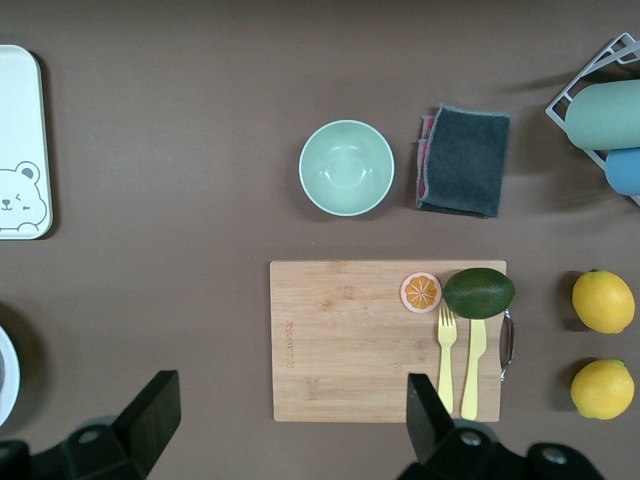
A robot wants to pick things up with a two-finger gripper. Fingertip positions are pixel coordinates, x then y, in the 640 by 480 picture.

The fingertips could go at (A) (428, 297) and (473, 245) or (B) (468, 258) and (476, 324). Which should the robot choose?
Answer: B

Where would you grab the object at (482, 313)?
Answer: [[480, 257], [482, 323]]

